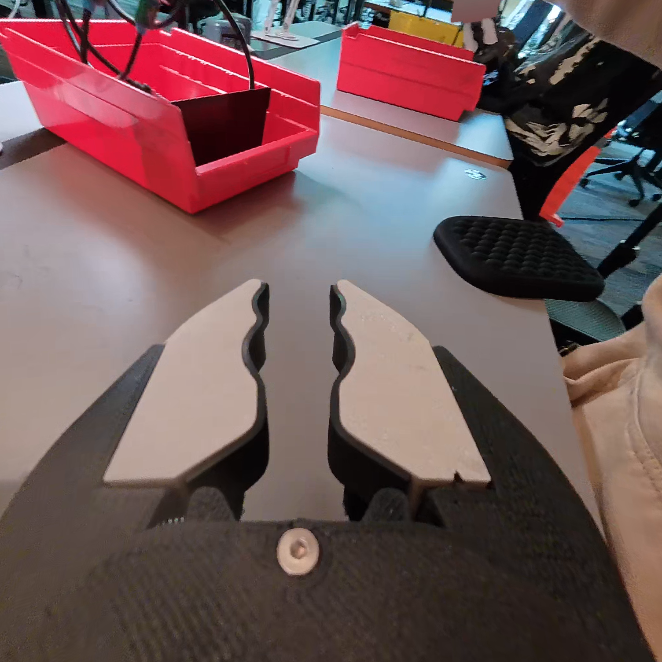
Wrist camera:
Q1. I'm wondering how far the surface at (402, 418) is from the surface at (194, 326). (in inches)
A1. It comes to 2.4 in.

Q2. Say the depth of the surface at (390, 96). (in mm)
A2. It's about 727 mm away.

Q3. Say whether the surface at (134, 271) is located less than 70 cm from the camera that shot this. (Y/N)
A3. Y

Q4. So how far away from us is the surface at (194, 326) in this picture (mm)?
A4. The surface at (194, 326) sits about 98 mm away.

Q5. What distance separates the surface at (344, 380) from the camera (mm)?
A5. That's 86 mm.

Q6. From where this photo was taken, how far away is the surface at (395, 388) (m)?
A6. The surface at (395, 388) sits about 0.084 m away.

